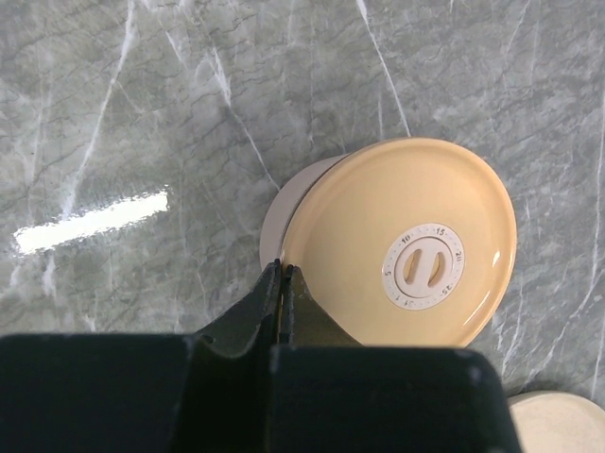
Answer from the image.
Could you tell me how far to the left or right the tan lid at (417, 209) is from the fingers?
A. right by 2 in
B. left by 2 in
A. right by 2 in
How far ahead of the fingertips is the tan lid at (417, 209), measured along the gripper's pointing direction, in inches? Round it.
1 in
